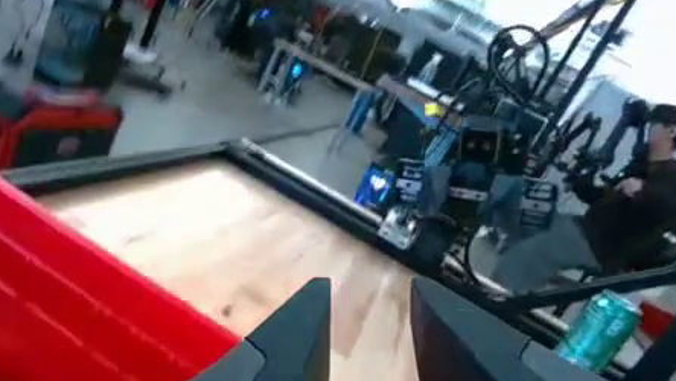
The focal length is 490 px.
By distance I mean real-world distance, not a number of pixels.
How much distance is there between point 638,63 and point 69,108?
438.6 centimetres

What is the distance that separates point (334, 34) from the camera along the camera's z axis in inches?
189.42

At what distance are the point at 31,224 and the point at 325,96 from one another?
4.710 m

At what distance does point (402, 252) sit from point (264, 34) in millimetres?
4500

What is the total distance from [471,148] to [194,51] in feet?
16.166

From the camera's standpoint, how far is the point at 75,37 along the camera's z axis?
3.336m

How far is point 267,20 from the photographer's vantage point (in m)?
4.907

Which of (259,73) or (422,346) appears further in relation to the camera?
(259,73)

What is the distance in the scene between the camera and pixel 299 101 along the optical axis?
4961 millimetres

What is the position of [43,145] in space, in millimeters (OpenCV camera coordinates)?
(-1159, -176, 1919)

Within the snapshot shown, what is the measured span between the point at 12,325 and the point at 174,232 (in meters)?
0.265

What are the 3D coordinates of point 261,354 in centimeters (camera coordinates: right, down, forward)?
(-1.1, 2.3, 6.7)

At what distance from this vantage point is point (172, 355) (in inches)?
10.62

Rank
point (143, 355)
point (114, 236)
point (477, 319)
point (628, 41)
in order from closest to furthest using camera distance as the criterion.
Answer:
1. point (477, 319)
2. point (143, 355)
3. point (114, 236)
4. point (628, 41)

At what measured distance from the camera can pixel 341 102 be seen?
4.883 m

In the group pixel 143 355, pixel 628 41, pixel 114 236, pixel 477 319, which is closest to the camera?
pixel 477 319

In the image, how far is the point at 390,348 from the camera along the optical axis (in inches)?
21.36

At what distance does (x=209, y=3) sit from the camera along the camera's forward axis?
4946 millimetres

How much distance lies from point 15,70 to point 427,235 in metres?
3.604

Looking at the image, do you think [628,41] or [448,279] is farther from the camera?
[628,41]

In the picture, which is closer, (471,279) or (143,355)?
(143,355)

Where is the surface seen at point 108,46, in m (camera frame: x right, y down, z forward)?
(-1.600, -1.002, 3.447)

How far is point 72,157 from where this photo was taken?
6.904ft
